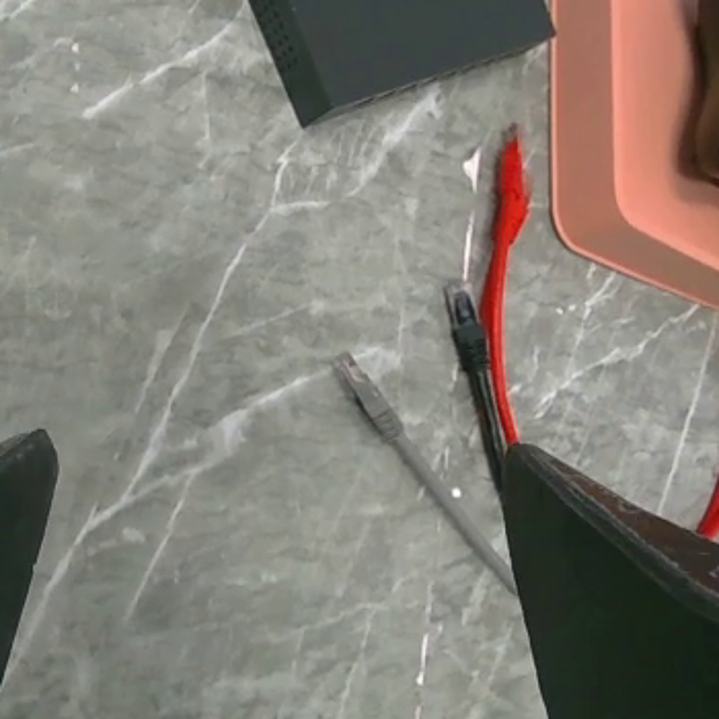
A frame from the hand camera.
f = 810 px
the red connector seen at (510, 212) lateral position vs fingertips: right: 10.3 cm
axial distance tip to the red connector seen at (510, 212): 22.6 cm
